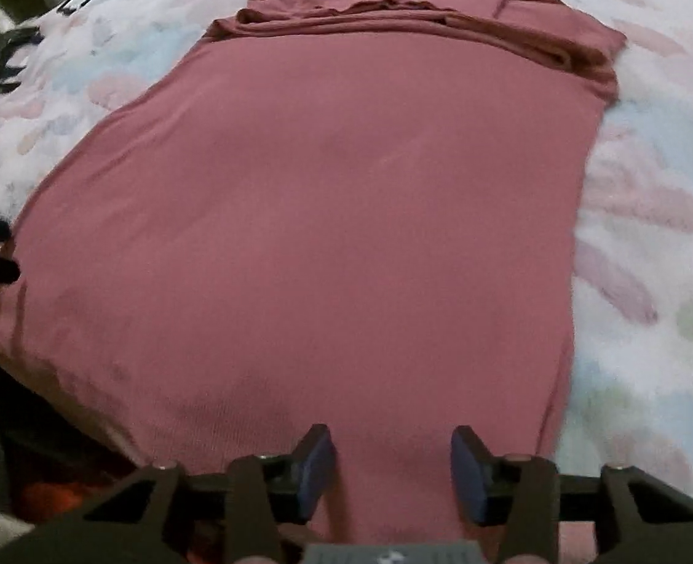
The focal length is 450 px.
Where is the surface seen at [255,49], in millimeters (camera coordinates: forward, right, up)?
(366, -84, 205)

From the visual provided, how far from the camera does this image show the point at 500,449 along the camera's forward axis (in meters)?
0.15

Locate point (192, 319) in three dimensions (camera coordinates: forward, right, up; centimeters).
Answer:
(20.8, -7.2, -1.7)

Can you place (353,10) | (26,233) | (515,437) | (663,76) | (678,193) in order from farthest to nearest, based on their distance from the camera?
(353,10)
(663,76)
(26,233)
(678,193)
(515,437)

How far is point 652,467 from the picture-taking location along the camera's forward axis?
5.26 inches

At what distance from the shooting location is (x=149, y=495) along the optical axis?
0.08 meters

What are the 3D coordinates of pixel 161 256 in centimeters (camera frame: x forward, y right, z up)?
(23.5, -10.0, 1.5)

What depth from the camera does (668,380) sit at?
16.0 cm

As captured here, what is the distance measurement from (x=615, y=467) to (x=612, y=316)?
0.13 meters

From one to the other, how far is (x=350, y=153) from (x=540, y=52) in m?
0.20

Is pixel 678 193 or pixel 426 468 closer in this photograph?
pixel 426 468

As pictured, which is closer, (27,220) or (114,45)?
(27,220)

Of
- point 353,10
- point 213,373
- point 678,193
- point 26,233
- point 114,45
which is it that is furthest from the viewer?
point 114,45

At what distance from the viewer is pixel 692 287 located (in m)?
0.19

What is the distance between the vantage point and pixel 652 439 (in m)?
0.14

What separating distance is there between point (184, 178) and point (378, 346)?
167 millimetres

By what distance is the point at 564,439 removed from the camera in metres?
0.16

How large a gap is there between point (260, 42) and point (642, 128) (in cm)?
32.3

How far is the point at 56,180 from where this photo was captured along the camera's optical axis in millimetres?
290

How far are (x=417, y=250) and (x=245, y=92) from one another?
19.8 cm

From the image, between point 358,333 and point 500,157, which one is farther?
point 500,157

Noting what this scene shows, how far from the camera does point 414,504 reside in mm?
152

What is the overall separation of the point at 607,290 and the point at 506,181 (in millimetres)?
80
